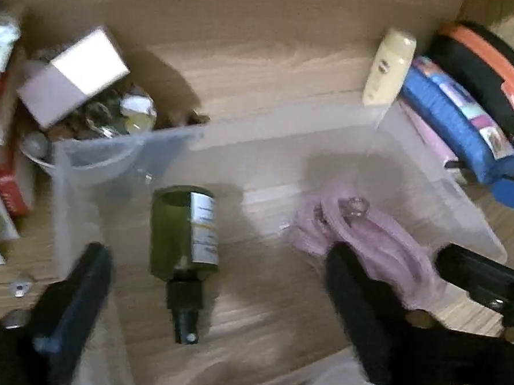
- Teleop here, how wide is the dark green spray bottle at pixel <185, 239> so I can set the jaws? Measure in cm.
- 4.0 cm
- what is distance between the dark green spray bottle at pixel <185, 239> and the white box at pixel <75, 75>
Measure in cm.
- 12.3 cm
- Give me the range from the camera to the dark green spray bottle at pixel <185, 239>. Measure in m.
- 0.194 m
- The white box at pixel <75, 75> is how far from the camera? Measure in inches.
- 8.2 in
